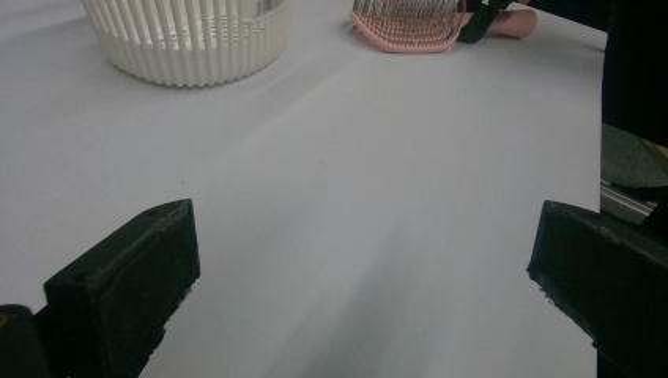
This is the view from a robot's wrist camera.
Operator: At what distance from the camera does the surface at 103,142 appear in cm? No need to be exact.
Robot: 20
Operator: Which one is more in the foreground, the surface at 224,140 or the surface at 479,359?
Robot: surface at 479,359
Operator: How far away from the viewer does the surface at 152,274 sit in cm? No need to be exact.
Robot: 7
Operator: Distance of the surface at 43,70 relative to the surface at 479,359 in cm? No need to be exact.
Robot: 32
Operator: From where this photo was taken, how far away is the surface at 397,101 in cm? No need to be exact.
Robot: 28
